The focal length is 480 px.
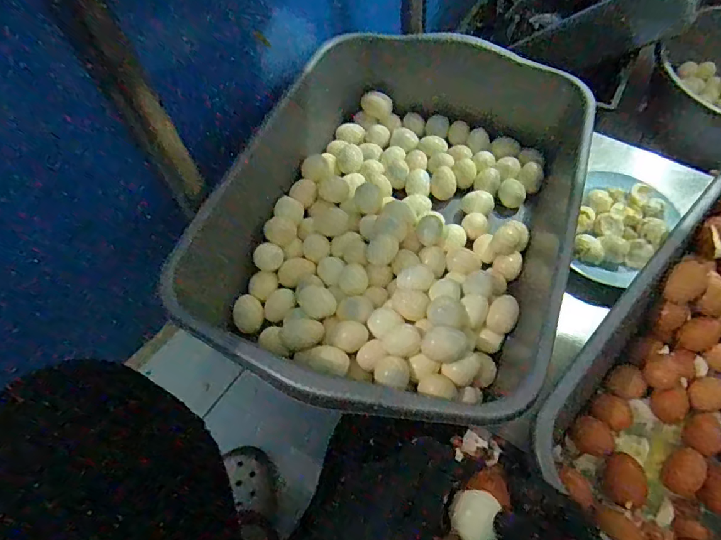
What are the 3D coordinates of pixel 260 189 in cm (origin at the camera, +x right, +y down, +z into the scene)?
(-14.1, -11.5, 69.9)

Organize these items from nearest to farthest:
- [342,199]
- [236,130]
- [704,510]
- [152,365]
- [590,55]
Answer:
[704,510]
[236,130]
[342,199]
[152,365]
[590,55]

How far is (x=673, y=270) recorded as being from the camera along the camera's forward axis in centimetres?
55.3

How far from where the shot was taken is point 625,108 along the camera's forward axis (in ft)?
3.516

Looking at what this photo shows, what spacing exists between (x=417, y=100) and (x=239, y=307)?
1.562 feet

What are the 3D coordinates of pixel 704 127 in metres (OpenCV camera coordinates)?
(0.766, -0.319, 1.008)

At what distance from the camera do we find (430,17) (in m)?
1.062

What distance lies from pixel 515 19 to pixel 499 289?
28.10 inches

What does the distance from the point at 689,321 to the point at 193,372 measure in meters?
0.754

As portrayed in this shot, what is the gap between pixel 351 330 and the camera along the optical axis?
1.992 ft

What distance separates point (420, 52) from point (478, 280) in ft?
1.455

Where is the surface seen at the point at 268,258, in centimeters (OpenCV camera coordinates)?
(-13.0, -1.7, 69.3)

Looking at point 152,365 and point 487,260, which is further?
point 152,365

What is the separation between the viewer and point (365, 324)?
0.613m

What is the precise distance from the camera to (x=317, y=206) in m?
0.747

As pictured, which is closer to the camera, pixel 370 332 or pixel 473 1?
pixel 370 332

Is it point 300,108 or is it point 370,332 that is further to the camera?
point 300,108

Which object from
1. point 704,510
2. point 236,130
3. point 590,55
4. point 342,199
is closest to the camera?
point 704,510

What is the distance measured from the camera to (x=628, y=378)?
56.9cm

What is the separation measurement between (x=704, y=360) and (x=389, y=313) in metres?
0.398

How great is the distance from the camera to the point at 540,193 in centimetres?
76.4

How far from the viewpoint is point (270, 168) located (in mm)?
717

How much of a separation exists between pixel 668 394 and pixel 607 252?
221mm
